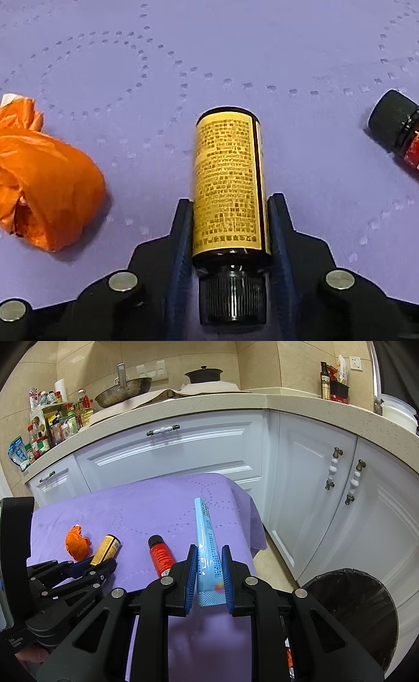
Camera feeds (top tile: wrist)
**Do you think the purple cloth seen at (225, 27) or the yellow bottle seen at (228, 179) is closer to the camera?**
the yellow bottle

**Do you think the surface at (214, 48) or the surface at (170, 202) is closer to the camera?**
the surface at (170, 202)

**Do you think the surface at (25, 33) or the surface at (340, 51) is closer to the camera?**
the surface at (340, 51)

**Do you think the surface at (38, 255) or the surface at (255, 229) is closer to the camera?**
the surface at (255, 229)

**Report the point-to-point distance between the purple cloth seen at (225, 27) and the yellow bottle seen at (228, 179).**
0.108 m

